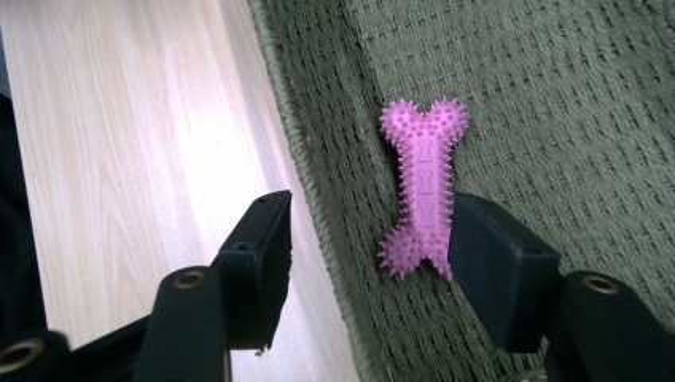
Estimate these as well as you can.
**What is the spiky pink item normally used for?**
A dog to chew on

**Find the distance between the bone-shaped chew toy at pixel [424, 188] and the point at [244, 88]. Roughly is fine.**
Approximately 167 mm.

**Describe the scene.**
A pink, bone-shaped toy covered in small nubs lies on a dark green woven surface. To the left is a pale wood-grain surface with a bright reflection. Two black gripper fingers reach in from the bottom of the view.

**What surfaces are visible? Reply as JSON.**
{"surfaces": ["green woven material", "light wood-grain surface"]}

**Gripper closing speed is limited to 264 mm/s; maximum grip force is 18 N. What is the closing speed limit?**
264 mm/s

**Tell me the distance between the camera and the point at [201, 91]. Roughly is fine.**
Approximately 286 mm.

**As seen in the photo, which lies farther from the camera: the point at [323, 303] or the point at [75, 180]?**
The point at [75, 180].

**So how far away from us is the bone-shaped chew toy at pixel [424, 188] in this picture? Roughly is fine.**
Approximately 216 mm.

